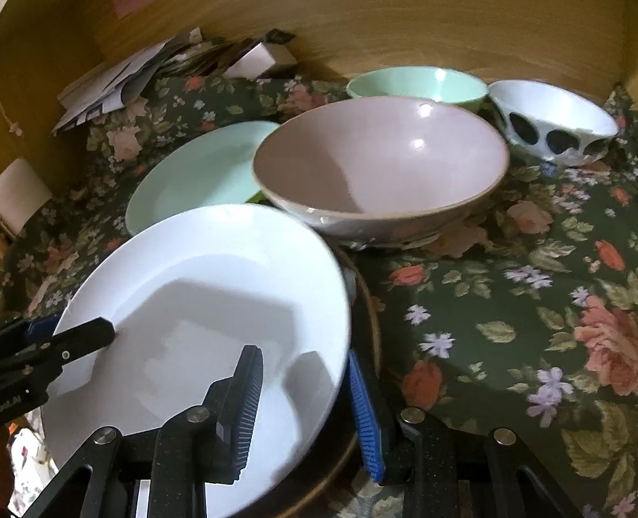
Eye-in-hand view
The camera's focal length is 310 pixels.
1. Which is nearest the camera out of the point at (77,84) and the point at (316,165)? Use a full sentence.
Comparing the point at (77,84) with the point at (316,165), the nearer to the camera is the point at (316,165).
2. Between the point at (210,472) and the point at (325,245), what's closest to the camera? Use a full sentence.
Out of the point at (210,472) and the point at (325,245), closest to the camera is the point at (210,472).
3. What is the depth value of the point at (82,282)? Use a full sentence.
The point at (82,282) has a depth from the camera of 227 millimetres.
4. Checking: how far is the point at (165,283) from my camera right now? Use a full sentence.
In camera coordinates, the point at (165,283) has a depth of 158 millimetres.
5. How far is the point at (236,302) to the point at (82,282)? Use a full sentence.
distance from the point at (236,302) to the point at (82,282) is roughly 201 millimetres
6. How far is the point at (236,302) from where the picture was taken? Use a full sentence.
In this image, the depth of the point at (236,302) is roughly 138 millimetres.
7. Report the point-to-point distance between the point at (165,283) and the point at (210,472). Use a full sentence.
From the point at (165,283) to the point at (210,472) it is 125 millimetres.
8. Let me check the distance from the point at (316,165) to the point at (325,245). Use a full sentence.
Going straight from the point at (316,165) to the point at (325,245) covers 107 millimetres.
